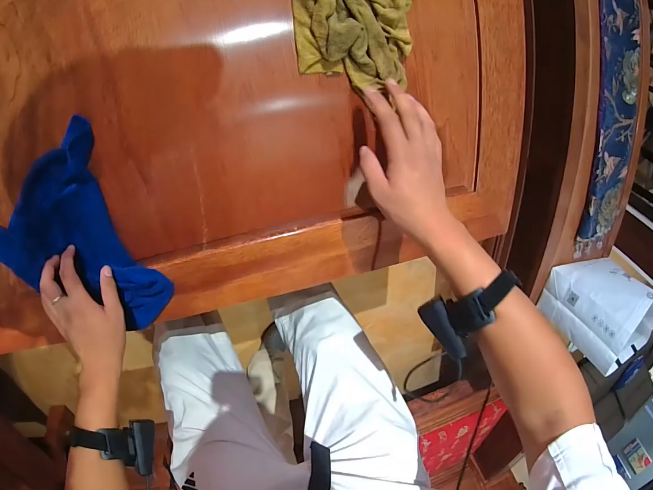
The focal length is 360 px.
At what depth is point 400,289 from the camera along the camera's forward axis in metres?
1.335

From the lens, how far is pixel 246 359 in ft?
4.060

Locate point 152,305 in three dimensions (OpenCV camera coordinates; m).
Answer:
(-0.230, 0.080, 0.426)

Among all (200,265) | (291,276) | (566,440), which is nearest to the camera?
(566,440)

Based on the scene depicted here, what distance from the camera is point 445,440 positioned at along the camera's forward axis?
1.311 metres

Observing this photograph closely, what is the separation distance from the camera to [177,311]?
1.550 ft

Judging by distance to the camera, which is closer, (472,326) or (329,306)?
(472,326)

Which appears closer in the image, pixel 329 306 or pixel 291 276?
pixel 291 276

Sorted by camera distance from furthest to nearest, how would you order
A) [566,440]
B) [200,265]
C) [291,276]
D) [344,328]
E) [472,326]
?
[344,328] → [291,276] → [200,265] → [472,326] → [566,440]

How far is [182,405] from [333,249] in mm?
362

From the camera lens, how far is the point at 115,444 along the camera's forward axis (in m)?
0.284

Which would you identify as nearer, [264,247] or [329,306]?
[264,247]

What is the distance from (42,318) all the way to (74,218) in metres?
0.202

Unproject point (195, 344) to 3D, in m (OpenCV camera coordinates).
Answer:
(-0.252, 0.193, 0.633)

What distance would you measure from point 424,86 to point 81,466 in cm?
58.2

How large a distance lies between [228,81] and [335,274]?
297mm

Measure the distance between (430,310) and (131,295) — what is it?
36.5cm

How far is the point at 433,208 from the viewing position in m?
0.338

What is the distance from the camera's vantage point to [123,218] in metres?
0.364

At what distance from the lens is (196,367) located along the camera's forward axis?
0.579 metres

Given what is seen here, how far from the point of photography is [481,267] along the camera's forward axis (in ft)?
1.061

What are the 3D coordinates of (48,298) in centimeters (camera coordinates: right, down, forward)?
(-31.8, 5.9, 31.2)

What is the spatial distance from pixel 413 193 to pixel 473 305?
121mm
